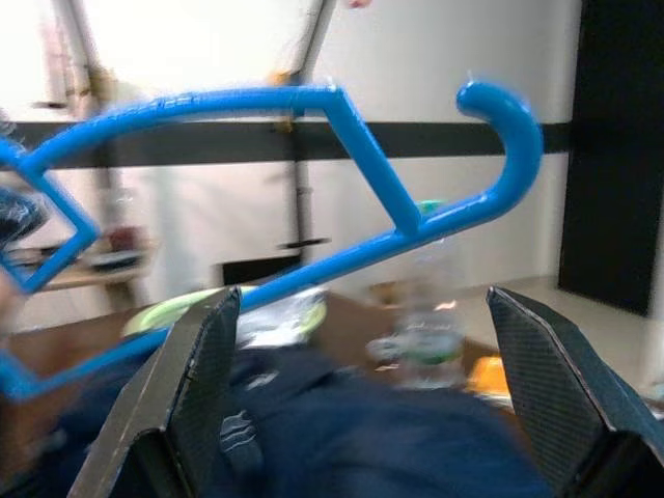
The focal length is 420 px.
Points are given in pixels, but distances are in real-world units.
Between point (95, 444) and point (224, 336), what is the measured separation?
0.108 feet

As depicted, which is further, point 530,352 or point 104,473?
point 530,352

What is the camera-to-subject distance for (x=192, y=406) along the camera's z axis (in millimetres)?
74

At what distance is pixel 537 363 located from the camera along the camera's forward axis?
0.086m

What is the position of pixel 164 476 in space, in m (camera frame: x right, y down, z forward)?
(-0.027, 0.037, 0.067)

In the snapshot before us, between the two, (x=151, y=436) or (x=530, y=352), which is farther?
(x=530, y=352)

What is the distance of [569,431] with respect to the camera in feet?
0.242

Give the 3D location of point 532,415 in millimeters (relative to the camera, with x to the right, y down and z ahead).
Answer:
(42, 36, 88)

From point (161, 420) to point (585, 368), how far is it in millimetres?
72

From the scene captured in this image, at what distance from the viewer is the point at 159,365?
0.077m

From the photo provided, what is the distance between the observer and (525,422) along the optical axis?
0.092 meters

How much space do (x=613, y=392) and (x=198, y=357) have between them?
2.85 inches

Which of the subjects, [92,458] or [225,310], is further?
[225,310]

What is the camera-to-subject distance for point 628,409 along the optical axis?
6.7 cm

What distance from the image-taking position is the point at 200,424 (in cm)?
7.7

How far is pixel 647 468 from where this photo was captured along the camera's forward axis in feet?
0.211

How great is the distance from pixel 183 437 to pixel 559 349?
69 millimetres
